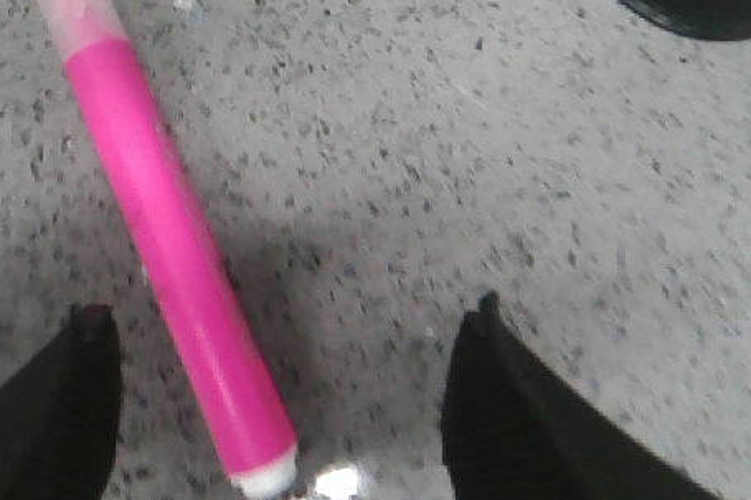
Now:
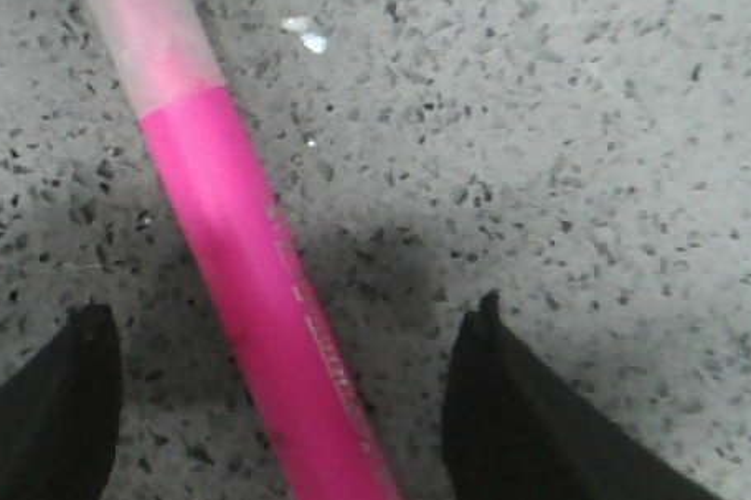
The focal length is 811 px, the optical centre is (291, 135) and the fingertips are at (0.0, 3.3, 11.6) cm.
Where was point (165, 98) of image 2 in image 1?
[82, 44]
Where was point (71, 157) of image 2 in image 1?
[13, 96]
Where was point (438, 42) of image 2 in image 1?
[290, 19]
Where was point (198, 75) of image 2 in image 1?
[107, 30]
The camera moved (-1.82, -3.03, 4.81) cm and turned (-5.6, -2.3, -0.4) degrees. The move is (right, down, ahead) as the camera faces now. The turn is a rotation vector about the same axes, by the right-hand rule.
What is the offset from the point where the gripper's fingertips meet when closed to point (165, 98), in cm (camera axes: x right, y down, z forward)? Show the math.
Same point in image 1: (82, 44)
Lens distortion: small
With the camera's turn undone = (82, 44) rotated by (5.6, 2.3, 0.4) degrees = (114, -38)
Shift in y = -38 − 98 = -136 px
Pixels from centre = -38 − 135 = -173 px
Depth = (focal length × move down − pixels from centre × move ahead) ÷ shift = (811 × (-3.03) − (-173) × 4.81) ÷ (-136) = (-2457.33 − (-832.13)) ÷ (-136) = -1625.2 ÷ (-136) = 12.0 cm
Right of the camera = (x − centre x) × depth ÷ focal length = (165 − 291) × 12.0 ÷ 811 = -1.9 cm
Down from the camera = (y − centre y) × depth ÷ focal length = (98 − 135) × 12.0 ÷ 811 = -0.5 cm
From the fingertips = (right, down, depth) − fingertips = (-1.9, -0.5, 12.0) − (0.0, 3.3, 11.6) = (-1.9, -3.8, 0.4) cm
Would closing now pinch that exact spot? no
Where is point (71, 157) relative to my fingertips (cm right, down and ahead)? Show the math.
Same point in image 1: (13, 96)
Lens distortion: small
With the camera's turn undone = (13, 96) rotated by (5.6, 2.3, 0.4) degrees = (47, 15)
Shift in y = 15 − 157 = -142 px
Pixels from centre = 15 − 135 = -120 px
Depth = (focal length × move down − pixels from centre × move ahead) ÷ shift = (811 × (-3.03) − (-120) × 4.81) ÷ (-142) = (-2457.33 − (-577.2)) ÷ (-142) = -1880.13 ÷ (-142) = 13.2 cm
Right of the camera = (x − centre x) × depth ÷ focal length = (71 − 291) × 13.2 ÷ 811 = -3.6 cm
Down from the camera = (y − centre y) × depth ÷ focal length = (157 − 135) × 13.2 ÷ 811 = 0.4 cm
From the fingertips = (right, down, depth) − fingertips = (-3.6, 0.4, 13.2) − (0.0, 3.3, 11.6) = (-3.6, -2.9, 1.6) cm
Would closing now pinch that exact spot? no
